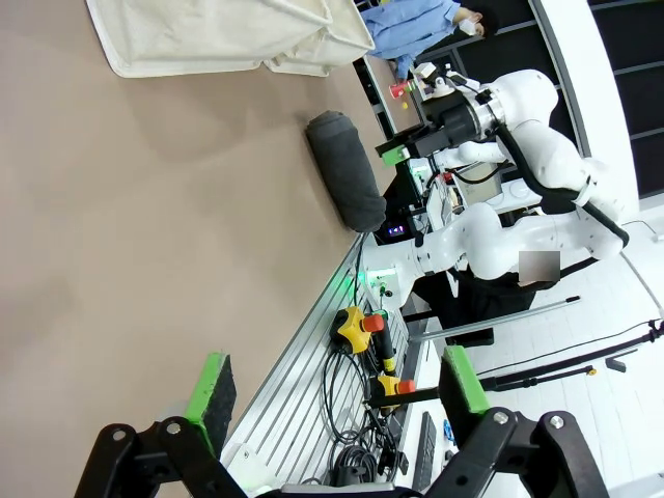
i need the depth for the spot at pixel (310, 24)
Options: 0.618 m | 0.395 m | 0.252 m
0.395 m
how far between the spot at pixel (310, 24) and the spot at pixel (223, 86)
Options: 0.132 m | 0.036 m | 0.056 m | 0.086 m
0.132 m
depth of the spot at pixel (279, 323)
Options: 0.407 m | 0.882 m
0.407 m
